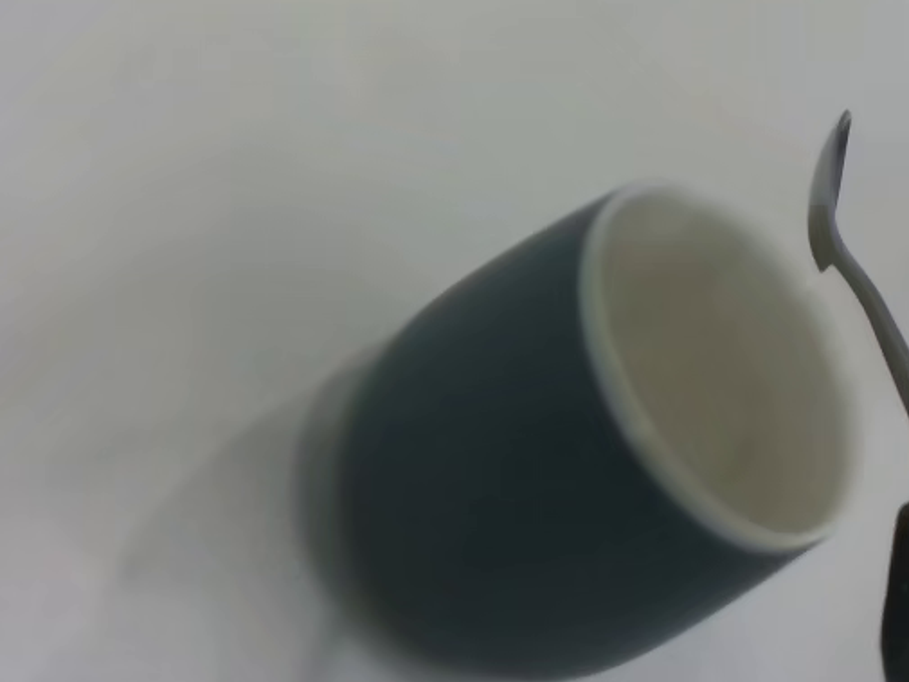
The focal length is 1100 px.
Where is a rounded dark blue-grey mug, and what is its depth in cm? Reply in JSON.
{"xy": [594, 445], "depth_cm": 20.4}
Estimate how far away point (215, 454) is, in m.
0.237
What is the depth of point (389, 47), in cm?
33.9
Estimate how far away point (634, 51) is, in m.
0.433
